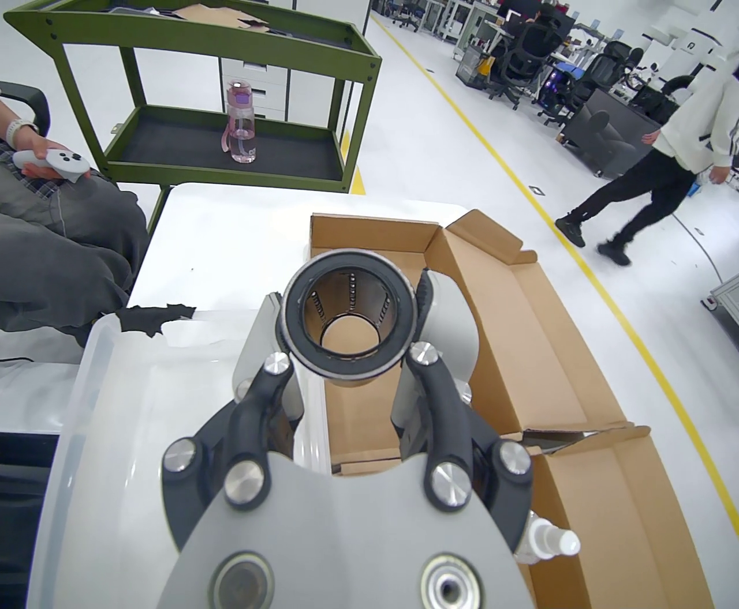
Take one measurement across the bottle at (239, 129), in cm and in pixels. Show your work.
True size ≈ 22.4 cm
Edges: (239, 79), (239, 162)
Size in pixels = 162 − 79 = 83 px
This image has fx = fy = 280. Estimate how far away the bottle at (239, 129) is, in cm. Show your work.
Depth = focal length × true size / size in pixels = 280 × 22.4 / 83 = 75.6 cm
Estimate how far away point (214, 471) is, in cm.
6.9
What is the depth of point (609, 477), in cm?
31.9
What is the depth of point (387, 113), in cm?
233.0
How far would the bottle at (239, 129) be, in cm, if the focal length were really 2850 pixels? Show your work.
Depth = focal length × true size / size in pixels = 2850 × 22.4 / 83 = 769.2 cm
